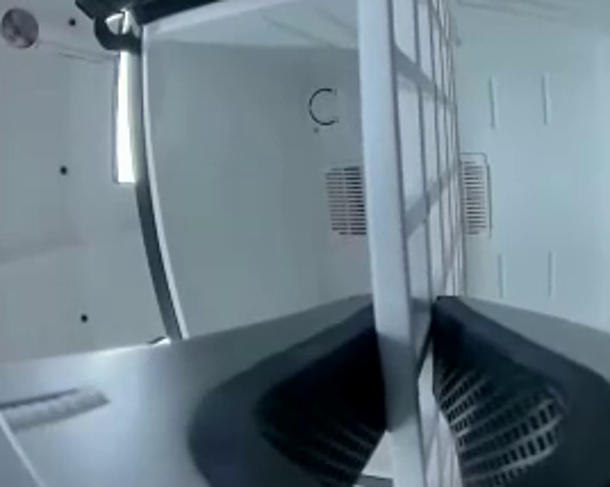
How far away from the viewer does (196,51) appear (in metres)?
0.26

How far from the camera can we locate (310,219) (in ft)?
1.48

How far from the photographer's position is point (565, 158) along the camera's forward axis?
28.2 centimetres

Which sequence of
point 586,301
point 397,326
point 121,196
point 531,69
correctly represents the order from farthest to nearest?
point 121,196 > point 586,301 > point 531,69 > point 397,326

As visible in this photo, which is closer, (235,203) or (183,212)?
(183,212)

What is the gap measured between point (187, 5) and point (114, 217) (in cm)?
279.1

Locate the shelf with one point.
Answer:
[404, 85]

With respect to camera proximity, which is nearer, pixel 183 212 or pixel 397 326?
pixel 397 326

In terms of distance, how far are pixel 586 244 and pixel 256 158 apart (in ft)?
1.23

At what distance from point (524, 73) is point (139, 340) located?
3216mm

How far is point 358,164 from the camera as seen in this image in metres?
0.40

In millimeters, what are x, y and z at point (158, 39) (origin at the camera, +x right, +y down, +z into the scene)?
(-124, -146, 241)

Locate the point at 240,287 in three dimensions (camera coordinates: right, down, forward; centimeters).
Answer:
(-6.3, 4.4, 36.0)

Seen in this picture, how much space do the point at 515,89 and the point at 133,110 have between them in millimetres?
360

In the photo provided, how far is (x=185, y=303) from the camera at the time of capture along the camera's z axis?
31.1 centimetres

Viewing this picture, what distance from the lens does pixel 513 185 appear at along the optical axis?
1.061 feet

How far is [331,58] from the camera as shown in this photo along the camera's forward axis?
333 mm

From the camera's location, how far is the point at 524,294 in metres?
0.36
